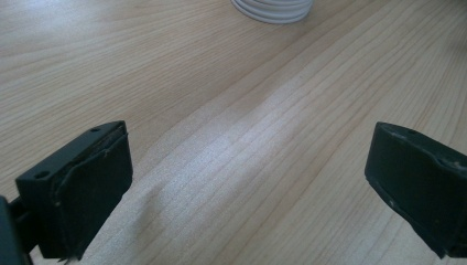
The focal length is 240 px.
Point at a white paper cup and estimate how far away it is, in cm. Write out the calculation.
Location: (271, 11)
Opposite edges: (240, 12), (308, 12)
Apparent span = 308 - 240 = 68 px
True span ≈ 5.7 cm
Distance = focal length * true span / apparent span = 240 * 5.7 / 68 = 20.1 cm
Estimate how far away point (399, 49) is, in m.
0.195
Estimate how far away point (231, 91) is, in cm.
15.4
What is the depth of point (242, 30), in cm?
18.5
